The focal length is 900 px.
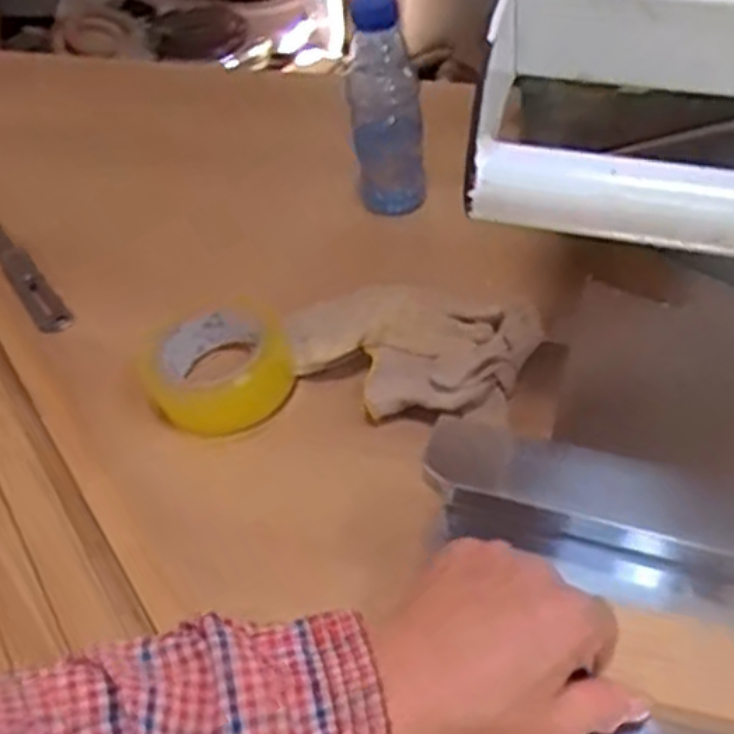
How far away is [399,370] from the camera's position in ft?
2.219

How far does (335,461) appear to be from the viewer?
68.4 centimetres

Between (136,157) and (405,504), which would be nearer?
(405,504)

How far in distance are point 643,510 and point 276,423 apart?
282mm

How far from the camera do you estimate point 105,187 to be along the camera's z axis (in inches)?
42.44

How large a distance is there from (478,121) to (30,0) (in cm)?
255.5

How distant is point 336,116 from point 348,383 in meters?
0.481

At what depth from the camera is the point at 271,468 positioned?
0.697m

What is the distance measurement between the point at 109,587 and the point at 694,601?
537mm

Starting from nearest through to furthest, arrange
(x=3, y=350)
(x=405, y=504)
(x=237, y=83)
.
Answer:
(x=405, y=504)
(x=3, y=350)
(x=237, y=83)

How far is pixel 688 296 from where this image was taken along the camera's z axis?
78.23 inches

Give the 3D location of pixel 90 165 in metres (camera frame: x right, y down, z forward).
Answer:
(-0.318, -0.232, 1.047)

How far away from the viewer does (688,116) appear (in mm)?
800

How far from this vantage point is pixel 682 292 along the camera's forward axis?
198.7 centimetres

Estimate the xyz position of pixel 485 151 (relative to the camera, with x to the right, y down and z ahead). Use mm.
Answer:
(57, -103, 426)

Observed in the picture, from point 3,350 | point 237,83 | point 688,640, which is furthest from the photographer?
point 237,83

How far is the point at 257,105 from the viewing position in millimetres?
1004

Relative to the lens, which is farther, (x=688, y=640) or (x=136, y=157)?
(x=136, y=157)

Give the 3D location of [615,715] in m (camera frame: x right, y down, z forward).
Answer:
(0.113, 0.158, 0.406)

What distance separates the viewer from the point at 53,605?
0.869 meters

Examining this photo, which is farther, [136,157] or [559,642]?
[136,157]

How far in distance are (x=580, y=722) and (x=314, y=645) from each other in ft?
0.404

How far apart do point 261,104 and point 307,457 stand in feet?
1.594
